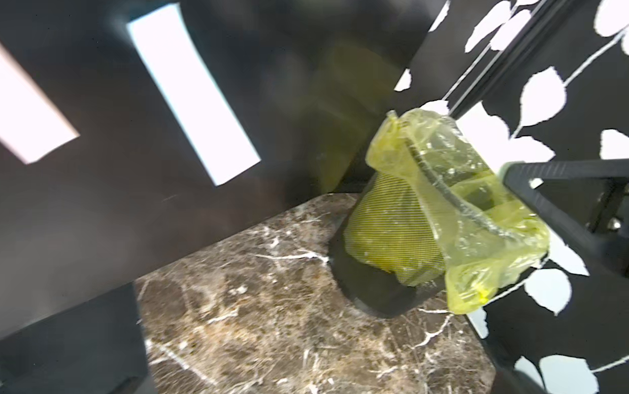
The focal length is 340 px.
Relative to the camera, the white note located at (x=193, y=90) sits at a depth of 0.149 m.
In this image, the spot at pixel (x=435, y=11) is behind the spot at pixel (x=46, y=211) by roughly 0.107 m.
Along the camera's viewing axis, the yellow-green bag located at (x=418, y=217) is 0.470 m out.
